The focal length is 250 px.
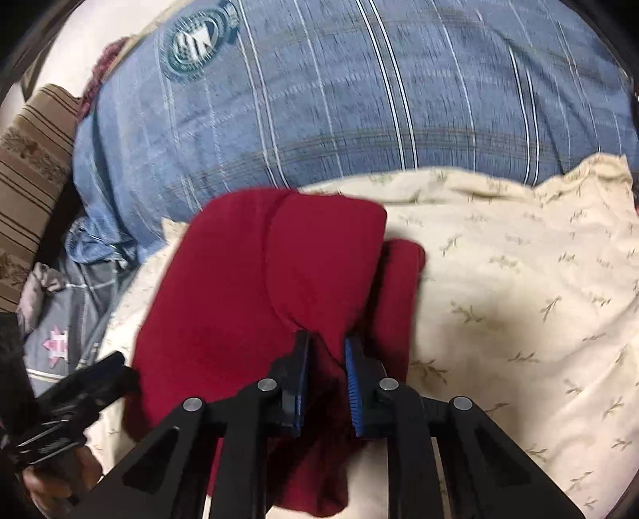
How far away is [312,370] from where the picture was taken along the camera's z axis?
0.345 feet

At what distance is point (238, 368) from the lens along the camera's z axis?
0.390ft

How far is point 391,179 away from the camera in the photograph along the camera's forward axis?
25.0cm

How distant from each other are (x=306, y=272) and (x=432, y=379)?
0.098 metres

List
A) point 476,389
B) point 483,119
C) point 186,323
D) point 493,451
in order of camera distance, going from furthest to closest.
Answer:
point 483,119 → point 186,323 → point 476,389 → point 493,451

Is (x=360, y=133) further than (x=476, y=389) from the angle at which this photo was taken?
Yes

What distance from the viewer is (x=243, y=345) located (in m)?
0.127

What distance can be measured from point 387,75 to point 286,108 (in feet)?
0.397

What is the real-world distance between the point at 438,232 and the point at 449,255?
0.031 metres

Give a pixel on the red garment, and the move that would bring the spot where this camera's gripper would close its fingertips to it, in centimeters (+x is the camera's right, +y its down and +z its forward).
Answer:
(260, 288), offset (-4.0, -2.7, 1.7)

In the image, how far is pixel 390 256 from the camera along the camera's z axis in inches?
6.63

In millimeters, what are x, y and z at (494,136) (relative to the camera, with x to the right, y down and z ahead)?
(183, -147, 186)

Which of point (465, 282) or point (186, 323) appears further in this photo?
point (465, 282)

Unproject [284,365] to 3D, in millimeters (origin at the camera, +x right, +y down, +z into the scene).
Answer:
(-15, 35, 88)

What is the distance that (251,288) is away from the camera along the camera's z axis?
0.479 feet

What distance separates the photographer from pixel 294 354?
0.310ft

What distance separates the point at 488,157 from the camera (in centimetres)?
20.2

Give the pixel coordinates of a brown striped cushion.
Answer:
(32, 180)

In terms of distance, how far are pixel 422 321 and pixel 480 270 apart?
63 millimetres
